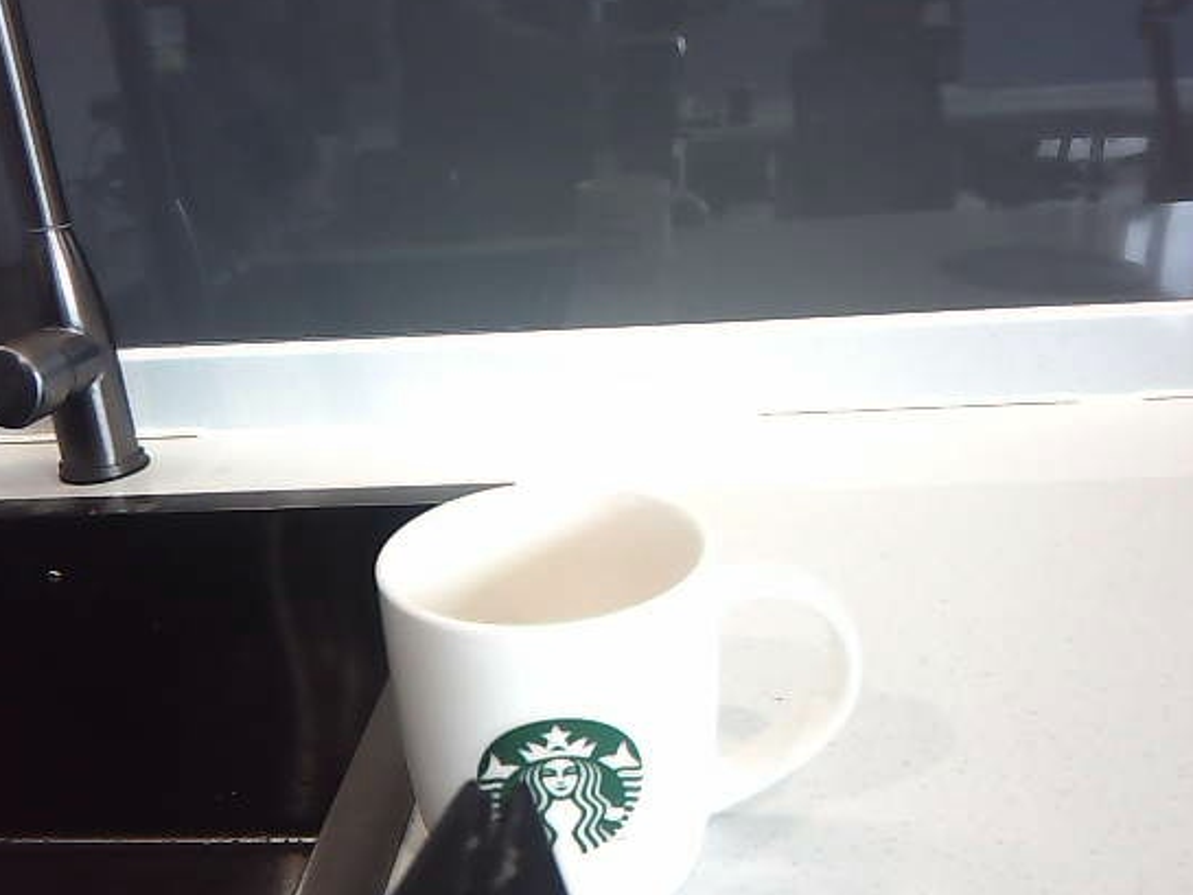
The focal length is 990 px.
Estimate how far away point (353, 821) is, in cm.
28.5
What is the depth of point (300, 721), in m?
0.365
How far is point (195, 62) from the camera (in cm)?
57.4
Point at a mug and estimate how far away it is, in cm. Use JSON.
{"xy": [559, 683], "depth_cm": 22.3}
